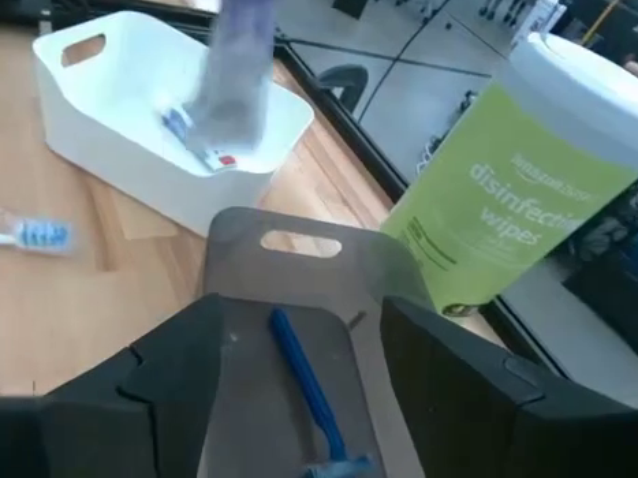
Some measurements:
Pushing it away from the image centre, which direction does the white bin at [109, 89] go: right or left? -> left
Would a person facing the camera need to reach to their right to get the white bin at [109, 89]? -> yes
